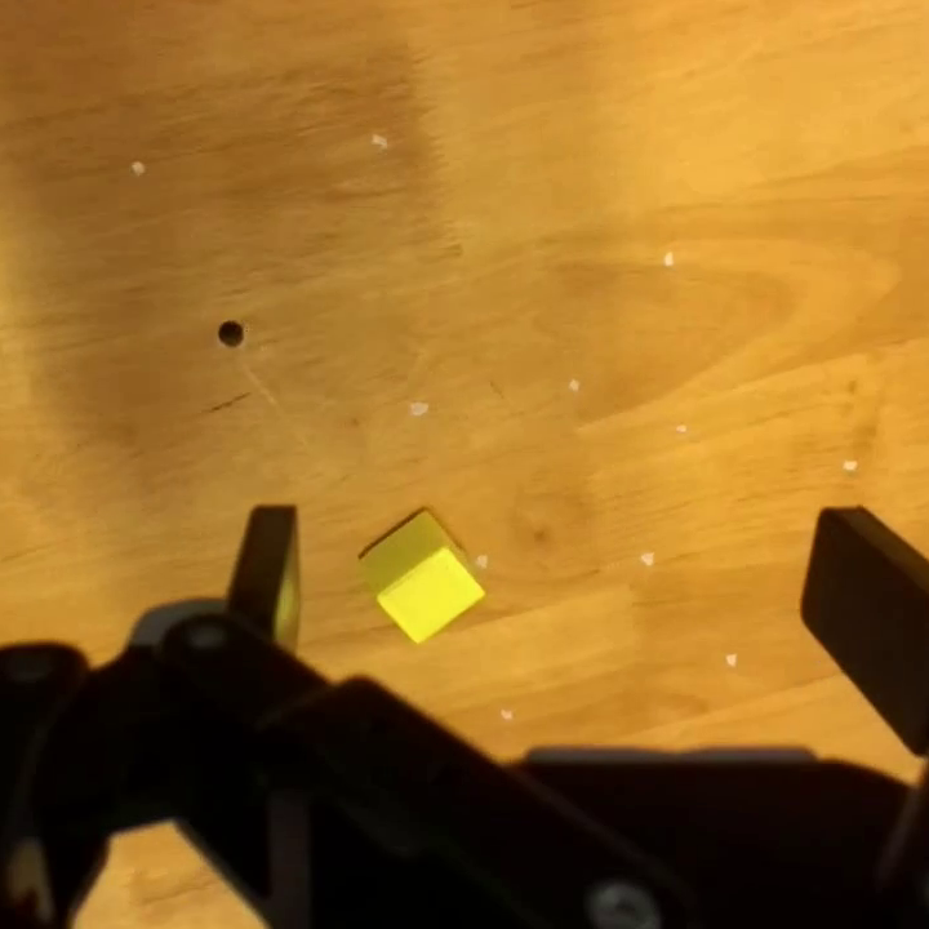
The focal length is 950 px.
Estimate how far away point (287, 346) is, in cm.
34.7
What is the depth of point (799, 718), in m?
0.43
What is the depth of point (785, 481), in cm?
39.4
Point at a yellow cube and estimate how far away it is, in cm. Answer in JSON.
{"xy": [418, 576], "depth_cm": 35.9}
